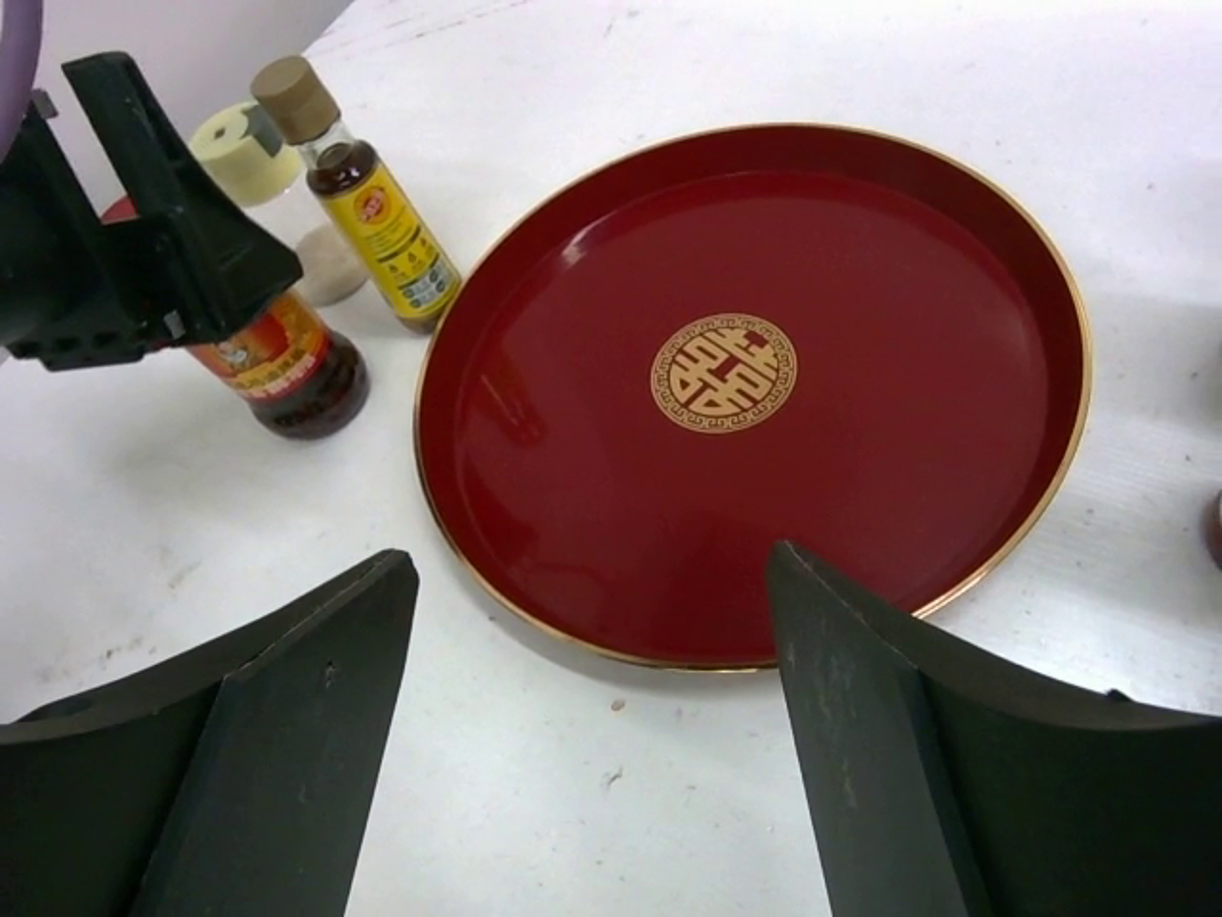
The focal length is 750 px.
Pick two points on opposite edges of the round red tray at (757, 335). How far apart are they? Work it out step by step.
Actual size ≈ 29.4 cm
Opposite edges: (428, 498), (1074, 288)
Size in pixels = √((1074 - 428)² + (498 - 288)²) = 679 px
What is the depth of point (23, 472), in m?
0.468
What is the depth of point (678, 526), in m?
0.328
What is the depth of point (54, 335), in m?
0.276
